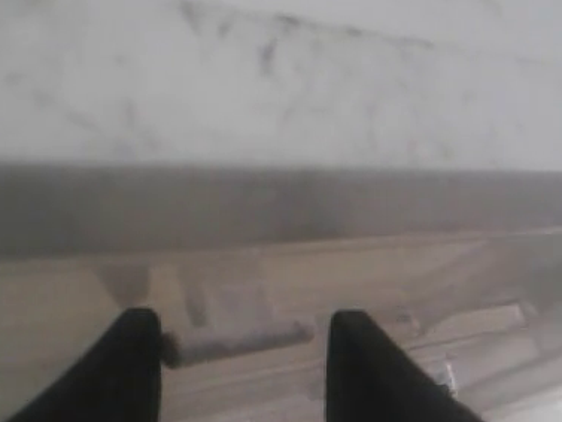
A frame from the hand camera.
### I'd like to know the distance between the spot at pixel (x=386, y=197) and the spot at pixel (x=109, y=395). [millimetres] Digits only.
40

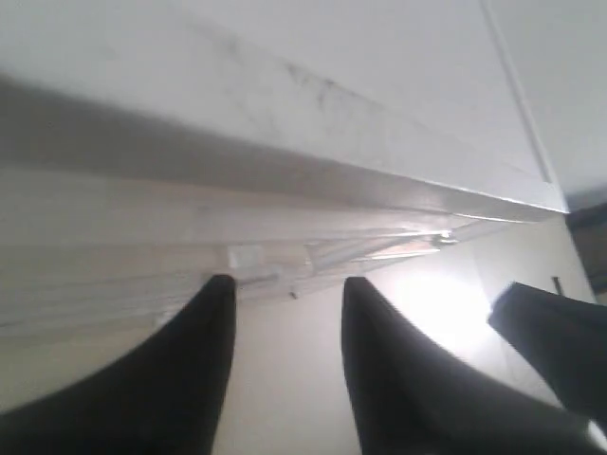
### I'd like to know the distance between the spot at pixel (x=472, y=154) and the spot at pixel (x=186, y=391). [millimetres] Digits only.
132

